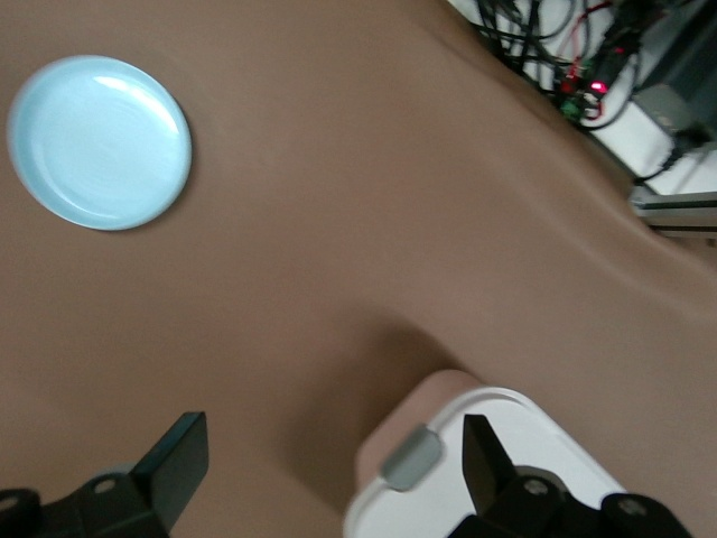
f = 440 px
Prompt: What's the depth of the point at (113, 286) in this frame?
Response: 0.509 metres

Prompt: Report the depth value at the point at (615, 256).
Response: 0.580 metres

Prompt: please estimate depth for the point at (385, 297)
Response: 0.551 metres

